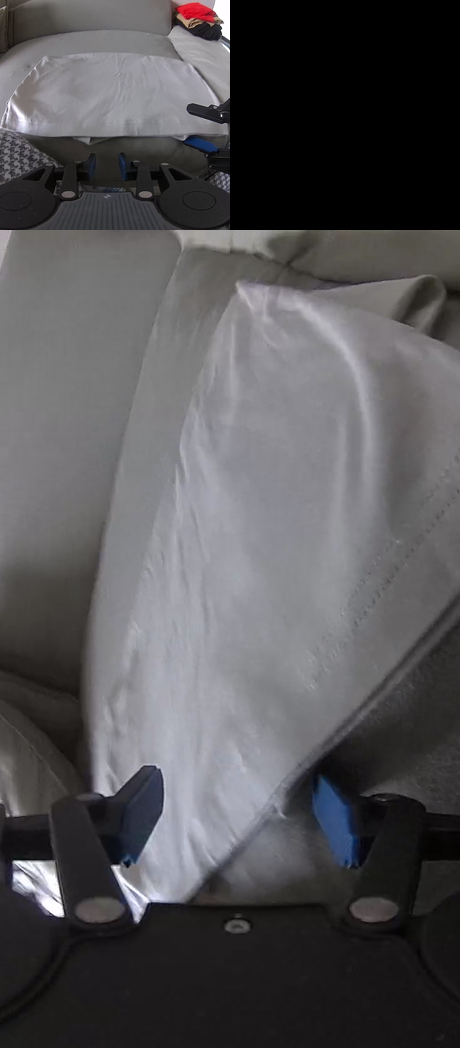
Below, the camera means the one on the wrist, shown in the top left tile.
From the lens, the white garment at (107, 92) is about 22.6 cm away.
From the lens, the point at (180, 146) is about 17.8 cm away.
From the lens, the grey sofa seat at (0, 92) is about 27.9 cm away.
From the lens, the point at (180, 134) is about 17.2 cm away.
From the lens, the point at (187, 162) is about 17.6 cm away.
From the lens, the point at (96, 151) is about 16.8 cm away.
